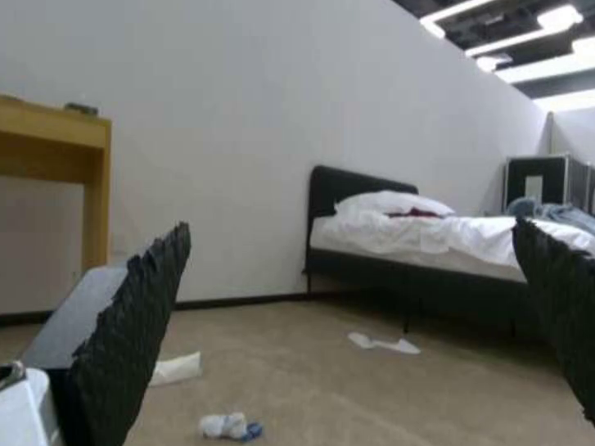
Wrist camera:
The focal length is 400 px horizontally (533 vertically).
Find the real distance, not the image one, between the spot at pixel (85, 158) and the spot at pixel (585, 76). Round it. Approx. 7.7m.
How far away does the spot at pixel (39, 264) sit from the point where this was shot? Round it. Approx. 2.1m.
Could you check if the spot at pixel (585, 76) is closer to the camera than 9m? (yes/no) Yes.
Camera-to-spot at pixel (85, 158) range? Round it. Approx. 2.1m.
